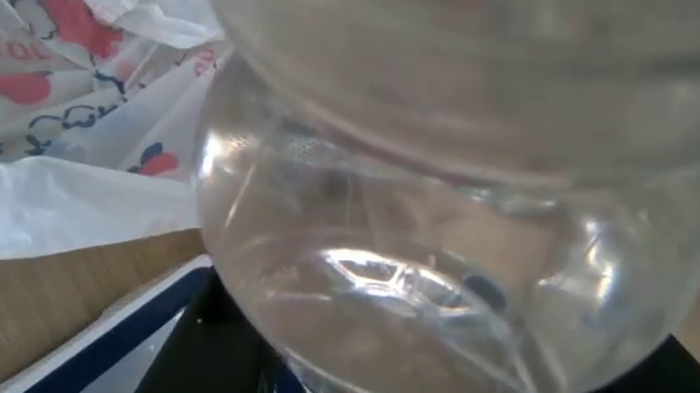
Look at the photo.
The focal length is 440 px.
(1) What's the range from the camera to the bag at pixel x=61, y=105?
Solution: 0.225 meters or so.
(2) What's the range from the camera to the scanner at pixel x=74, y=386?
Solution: 0.125 meters or so.
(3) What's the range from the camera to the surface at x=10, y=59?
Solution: 0.222 meters or so.
